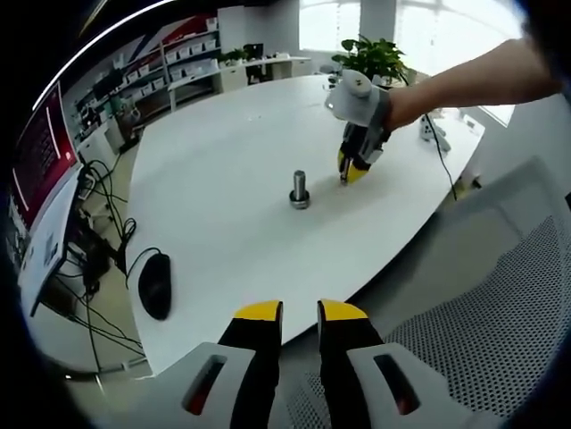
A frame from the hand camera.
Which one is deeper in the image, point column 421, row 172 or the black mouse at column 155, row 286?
point column 421, row 172
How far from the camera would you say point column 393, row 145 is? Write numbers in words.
four hundred seventy-seven millimetres
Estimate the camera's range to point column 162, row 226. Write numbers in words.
three hundred eighteen millimetres
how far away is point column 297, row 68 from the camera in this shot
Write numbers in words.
two thousand seven hundred thirty-four millimetres
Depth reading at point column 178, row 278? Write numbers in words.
two hundred fifty-five millimetres
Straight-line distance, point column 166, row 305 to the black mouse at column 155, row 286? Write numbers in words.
thirty-three millimetres
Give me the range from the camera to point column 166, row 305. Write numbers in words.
two hundred sixteen millimetres
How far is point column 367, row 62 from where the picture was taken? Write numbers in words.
six hundred eighty-five millimetres
